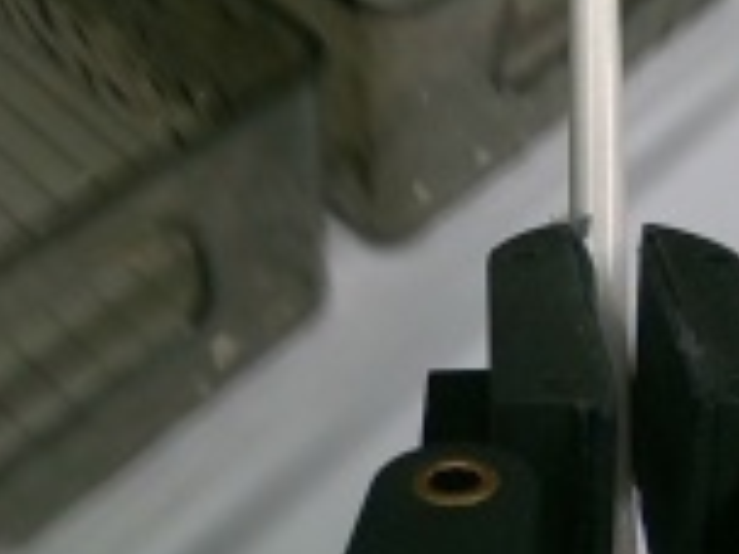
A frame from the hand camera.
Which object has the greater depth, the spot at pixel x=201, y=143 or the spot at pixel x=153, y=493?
The spot at pixel x=153, y=493.
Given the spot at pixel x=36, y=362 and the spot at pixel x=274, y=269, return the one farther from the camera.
The spot at pixel x=274, y=269.
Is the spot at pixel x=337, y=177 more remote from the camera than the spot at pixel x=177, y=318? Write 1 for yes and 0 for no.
1
